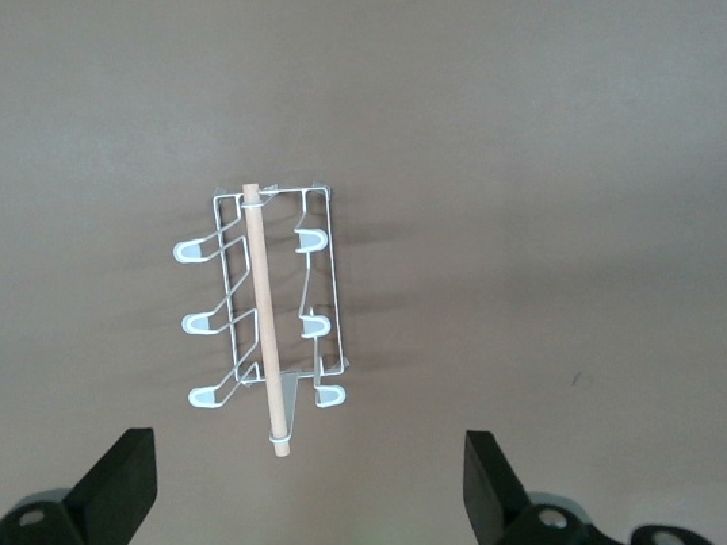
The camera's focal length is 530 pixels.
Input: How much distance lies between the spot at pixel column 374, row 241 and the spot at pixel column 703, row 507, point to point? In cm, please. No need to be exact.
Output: ~59 cm.
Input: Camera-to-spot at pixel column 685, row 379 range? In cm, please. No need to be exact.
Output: ~70 cm.
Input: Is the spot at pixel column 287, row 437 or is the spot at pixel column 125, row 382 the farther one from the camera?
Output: The spot at pixel column 125, row 382.
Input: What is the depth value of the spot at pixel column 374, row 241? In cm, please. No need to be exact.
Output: ~63 cm.
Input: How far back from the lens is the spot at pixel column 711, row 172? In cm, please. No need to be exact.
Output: ~65 cm.
